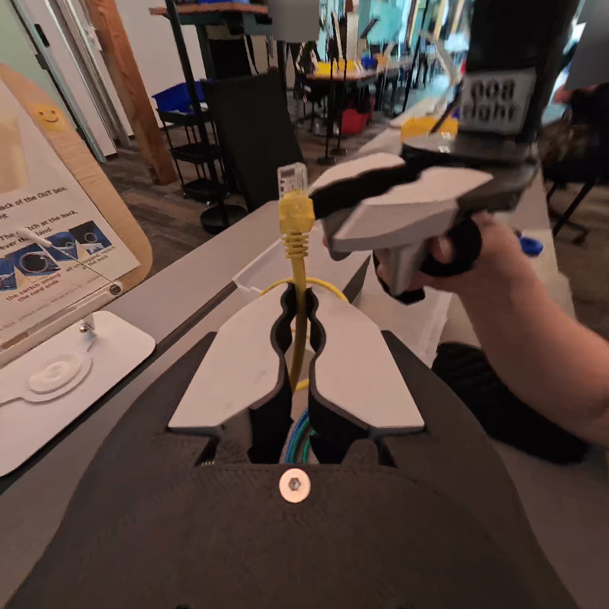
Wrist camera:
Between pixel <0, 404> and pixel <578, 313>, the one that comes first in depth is pixel <0, 404>.
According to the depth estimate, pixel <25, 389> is 13.9 in from the camera.
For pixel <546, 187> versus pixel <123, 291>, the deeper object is pixel <546, 187>.
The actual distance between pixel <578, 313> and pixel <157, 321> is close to 79.5 in.
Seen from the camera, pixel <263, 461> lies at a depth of 11.9 in.
